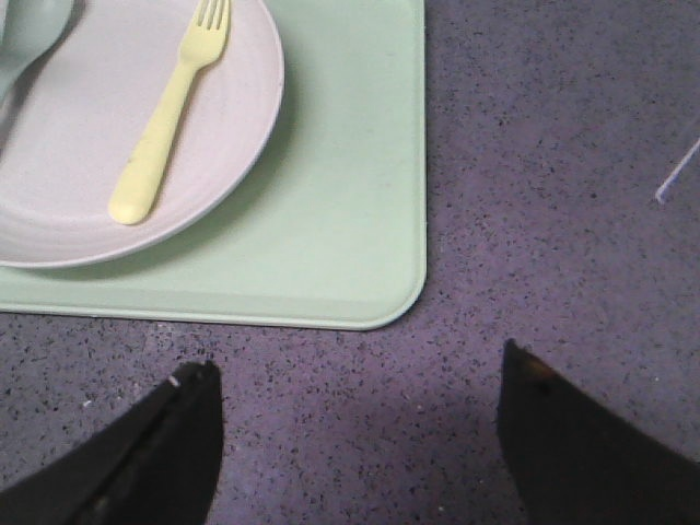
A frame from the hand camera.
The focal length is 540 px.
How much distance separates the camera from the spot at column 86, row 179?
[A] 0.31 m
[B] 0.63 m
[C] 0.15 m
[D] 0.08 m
A
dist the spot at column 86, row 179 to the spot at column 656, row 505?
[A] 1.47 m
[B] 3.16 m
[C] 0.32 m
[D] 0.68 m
C
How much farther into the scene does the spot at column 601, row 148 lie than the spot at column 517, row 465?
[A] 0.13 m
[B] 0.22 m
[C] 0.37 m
B
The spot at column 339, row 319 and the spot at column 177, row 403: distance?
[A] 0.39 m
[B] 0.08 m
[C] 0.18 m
C
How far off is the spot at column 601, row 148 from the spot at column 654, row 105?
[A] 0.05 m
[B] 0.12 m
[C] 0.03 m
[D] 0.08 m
A
